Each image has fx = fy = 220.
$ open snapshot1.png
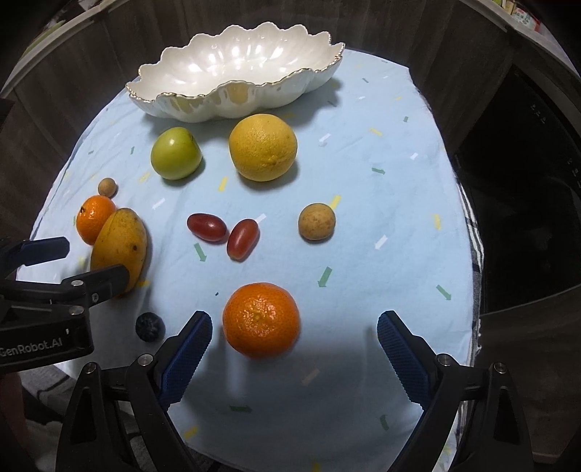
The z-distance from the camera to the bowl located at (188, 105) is 0.157 metres.
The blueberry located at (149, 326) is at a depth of 0.127 metres.
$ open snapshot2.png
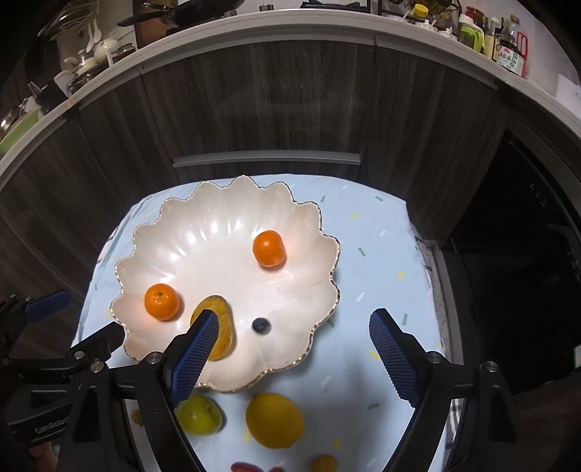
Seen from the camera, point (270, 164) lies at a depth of 0.608 metres.
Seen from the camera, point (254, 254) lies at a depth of 0.280 metres.
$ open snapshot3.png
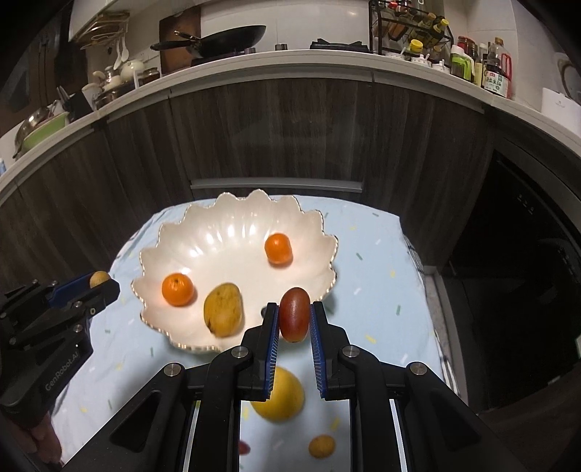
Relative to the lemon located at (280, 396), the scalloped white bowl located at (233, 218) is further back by 0.213 metres.
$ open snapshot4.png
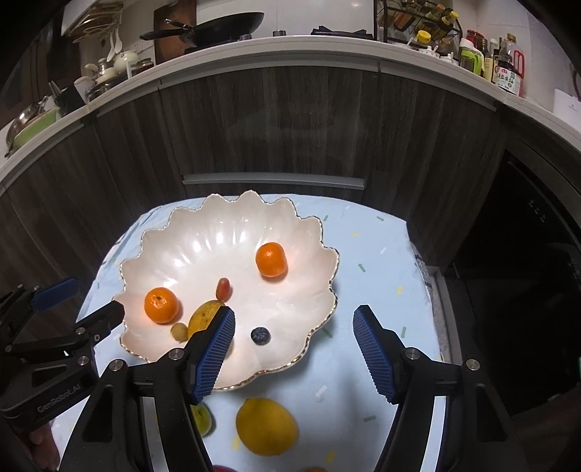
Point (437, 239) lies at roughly 0.691 metres from the camera.
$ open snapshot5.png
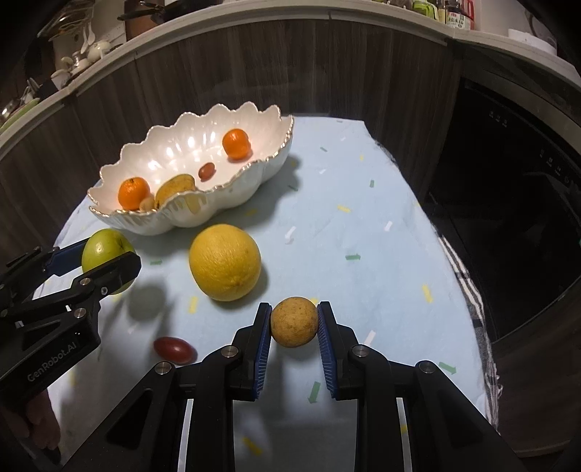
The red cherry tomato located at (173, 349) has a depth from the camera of 0.131 metres.
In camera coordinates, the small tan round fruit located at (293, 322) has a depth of 0.103 metres.
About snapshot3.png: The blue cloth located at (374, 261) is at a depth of 0.341 metres.
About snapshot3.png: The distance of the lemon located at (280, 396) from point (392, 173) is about 0.637 metres.
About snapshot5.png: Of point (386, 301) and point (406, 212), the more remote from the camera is point (406, 212).
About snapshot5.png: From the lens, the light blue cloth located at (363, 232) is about 0.205 metres away.
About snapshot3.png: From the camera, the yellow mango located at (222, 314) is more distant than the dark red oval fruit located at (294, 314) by 0.130 metres.
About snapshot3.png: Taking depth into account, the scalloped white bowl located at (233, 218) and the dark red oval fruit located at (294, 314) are 0.304 metres apart.
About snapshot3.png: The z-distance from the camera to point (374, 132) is 0.523 metres.
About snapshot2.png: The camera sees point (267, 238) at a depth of 0.272 metres.
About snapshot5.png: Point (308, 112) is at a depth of 0.580 metres.
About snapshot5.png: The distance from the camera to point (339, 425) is 0.108 metres.
